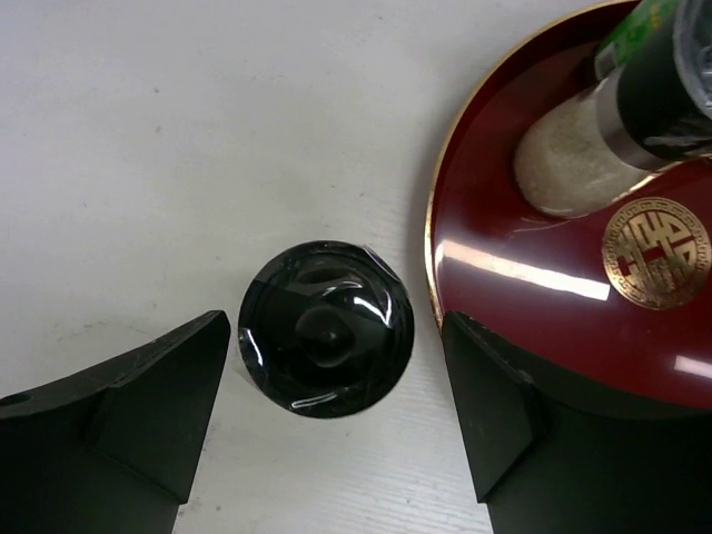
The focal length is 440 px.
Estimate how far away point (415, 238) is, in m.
0.265
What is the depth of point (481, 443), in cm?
10.6
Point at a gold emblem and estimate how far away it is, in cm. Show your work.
Location: (656, 241)
Opposite edges: (645, 198), (667, 307)
Apparent size = sqrt((667 - 645)^2 + (307 - 198)^2) = 111 px
True size: about 6.9 cm
Depth = focal length * true size / apparent size = 440 * 6.9 / 111 = 27.4 cm
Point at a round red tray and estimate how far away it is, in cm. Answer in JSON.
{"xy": [604, 294], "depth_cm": 26.4}
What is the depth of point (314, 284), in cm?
14.7
